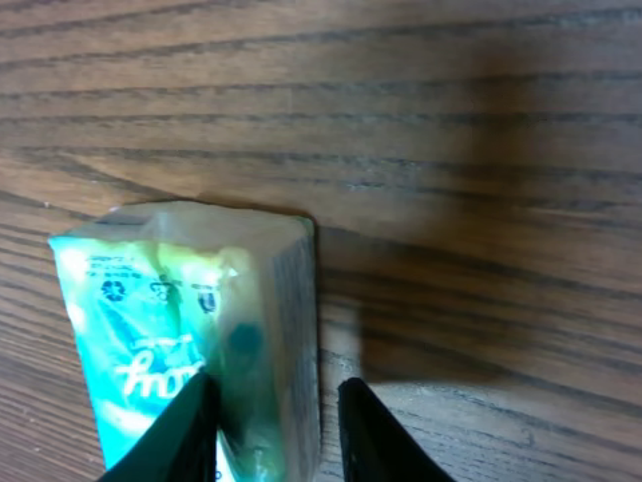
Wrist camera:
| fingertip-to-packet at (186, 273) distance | 4 centimeters |
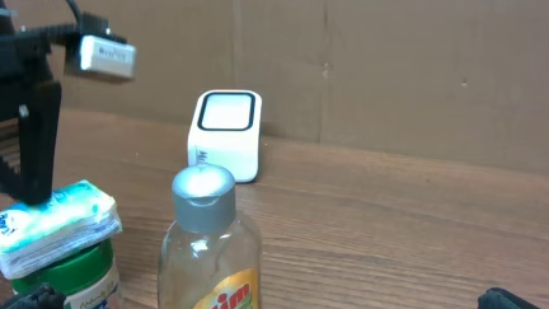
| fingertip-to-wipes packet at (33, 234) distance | 21 centimeters |
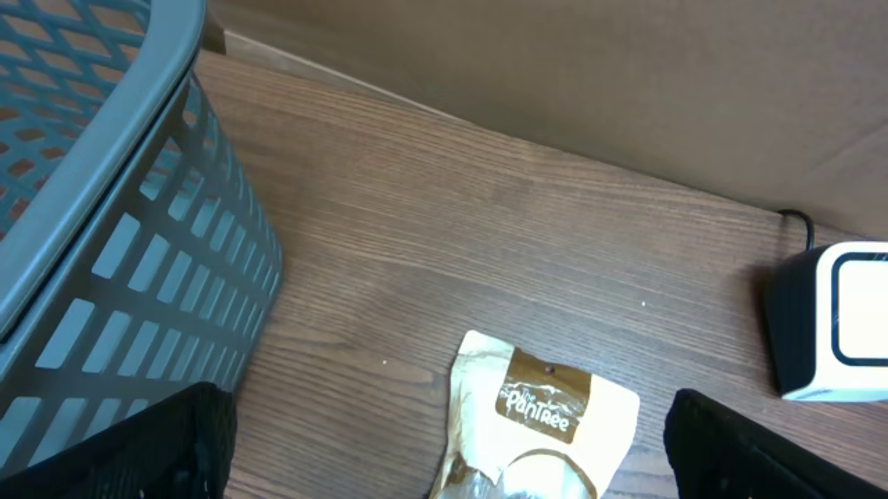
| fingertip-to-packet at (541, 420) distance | 29 centimeters |
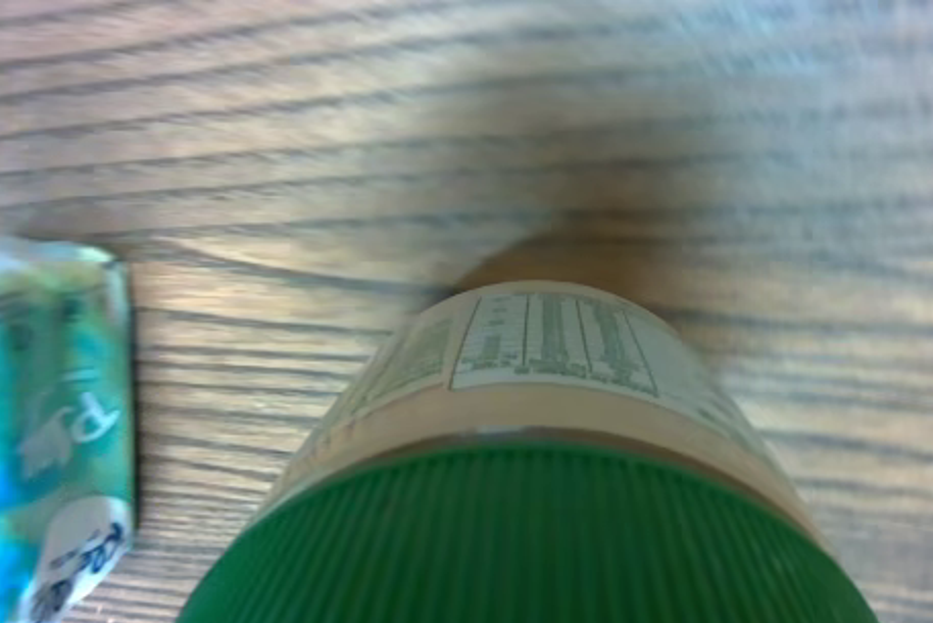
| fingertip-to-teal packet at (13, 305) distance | 10 centimeters |
